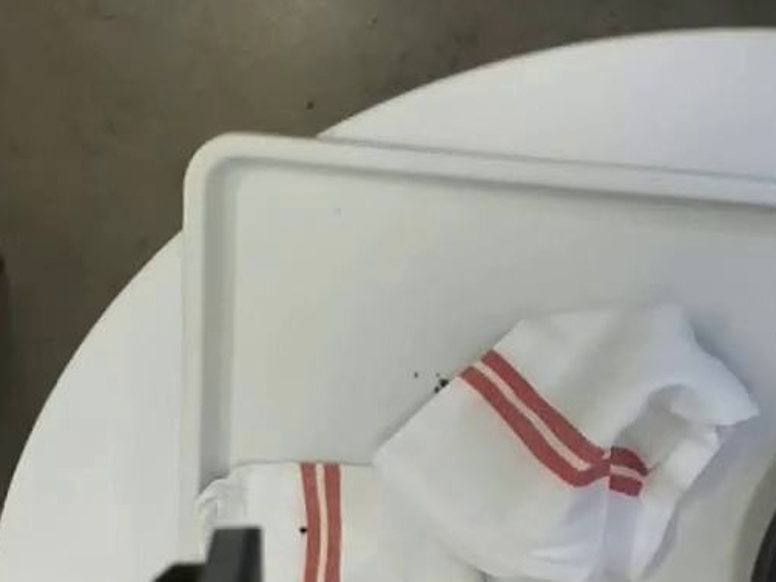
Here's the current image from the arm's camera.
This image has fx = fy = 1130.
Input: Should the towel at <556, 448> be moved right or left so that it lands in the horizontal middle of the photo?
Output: Left
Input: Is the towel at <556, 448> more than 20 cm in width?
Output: No
